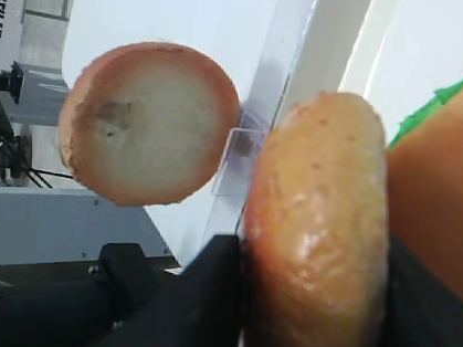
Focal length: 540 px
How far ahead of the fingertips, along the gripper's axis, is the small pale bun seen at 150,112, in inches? 6.8
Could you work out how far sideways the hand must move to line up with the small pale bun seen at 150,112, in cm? 8.1 left
